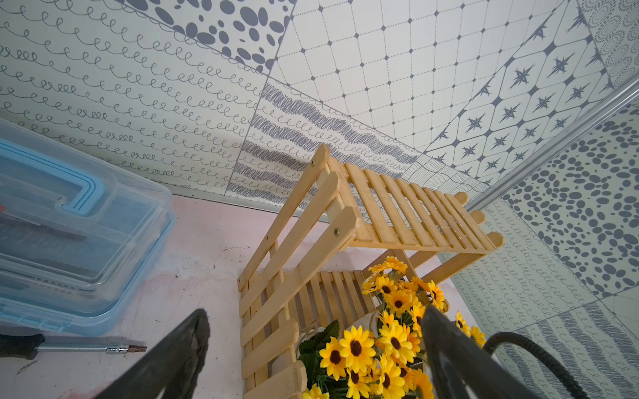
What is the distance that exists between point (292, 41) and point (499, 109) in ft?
1.652

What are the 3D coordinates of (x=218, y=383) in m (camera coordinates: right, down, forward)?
(-0.128, 0.235, 0.296)

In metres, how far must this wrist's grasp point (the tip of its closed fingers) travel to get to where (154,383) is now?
0.056

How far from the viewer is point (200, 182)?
48.0 centimetres

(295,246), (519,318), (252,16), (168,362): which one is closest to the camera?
(168,362)

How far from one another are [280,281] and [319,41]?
13.12 inches

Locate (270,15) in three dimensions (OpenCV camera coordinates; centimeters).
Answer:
(-6.3, -23.4, 31.2)

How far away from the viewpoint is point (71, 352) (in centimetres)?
25.1

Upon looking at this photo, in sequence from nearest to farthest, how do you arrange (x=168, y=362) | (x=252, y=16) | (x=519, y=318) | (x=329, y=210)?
(x=168, y=362) < (x=329, y=210) < (x=252, y=16) < (x=519, y=318)

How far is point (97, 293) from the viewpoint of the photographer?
0.229m

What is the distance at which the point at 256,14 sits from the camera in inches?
12.17

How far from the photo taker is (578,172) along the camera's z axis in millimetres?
607

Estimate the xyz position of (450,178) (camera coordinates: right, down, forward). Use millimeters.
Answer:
(402, -46, 667)

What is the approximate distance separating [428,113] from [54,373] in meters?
0.674

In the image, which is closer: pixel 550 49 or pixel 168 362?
pixel 168 362

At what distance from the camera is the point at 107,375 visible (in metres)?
0.253

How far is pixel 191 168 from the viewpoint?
453mm

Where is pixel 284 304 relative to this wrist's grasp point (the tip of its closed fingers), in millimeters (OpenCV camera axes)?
(-34, 64, 152)

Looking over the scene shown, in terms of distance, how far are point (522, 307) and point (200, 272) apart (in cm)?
86.6

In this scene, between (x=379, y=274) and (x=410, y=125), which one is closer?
(x=379, y=274)

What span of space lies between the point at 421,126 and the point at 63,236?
60.7 centimetres

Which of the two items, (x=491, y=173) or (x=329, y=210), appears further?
(x=491, y=173)

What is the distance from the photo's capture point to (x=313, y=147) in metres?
0.480

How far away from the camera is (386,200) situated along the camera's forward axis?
24.6cm

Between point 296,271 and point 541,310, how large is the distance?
78.9 cm

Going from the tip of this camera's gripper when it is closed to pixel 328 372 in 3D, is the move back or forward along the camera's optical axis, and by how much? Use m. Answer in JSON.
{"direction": "forward", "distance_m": 0.124}

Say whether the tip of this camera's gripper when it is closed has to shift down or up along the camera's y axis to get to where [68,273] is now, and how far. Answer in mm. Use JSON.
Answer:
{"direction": "down", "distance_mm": 23}
